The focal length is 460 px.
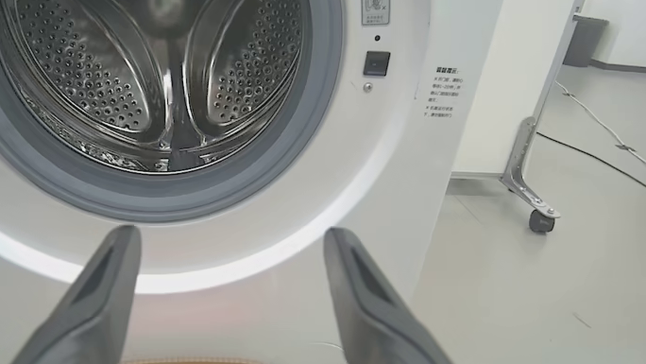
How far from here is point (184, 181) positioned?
420 mm

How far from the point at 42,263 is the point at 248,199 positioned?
209mm

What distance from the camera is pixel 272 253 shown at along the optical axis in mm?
465

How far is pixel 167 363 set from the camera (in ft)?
1.490

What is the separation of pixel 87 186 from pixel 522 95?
1021mm

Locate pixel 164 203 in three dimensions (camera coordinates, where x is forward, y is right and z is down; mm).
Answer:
(423, -149, 21)

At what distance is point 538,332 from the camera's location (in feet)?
2.833

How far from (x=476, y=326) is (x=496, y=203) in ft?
1.611

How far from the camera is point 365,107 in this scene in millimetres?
433

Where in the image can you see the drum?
[149,22]

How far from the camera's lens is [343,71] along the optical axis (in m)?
0.415

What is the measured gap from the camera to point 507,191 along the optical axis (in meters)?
1.331

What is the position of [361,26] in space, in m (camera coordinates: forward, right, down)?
(0.402, 0.031, -0.130)

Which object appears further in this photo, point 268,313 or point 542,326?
point 542,326

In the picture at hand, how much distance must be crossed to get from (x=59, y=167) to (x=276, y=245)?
0.724ft

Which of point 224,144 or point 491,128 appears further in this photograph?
point 491,128

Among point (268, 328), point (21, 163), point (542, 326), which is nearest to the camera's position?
point (21, 163)

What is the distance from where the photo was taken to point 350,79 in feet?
1.377
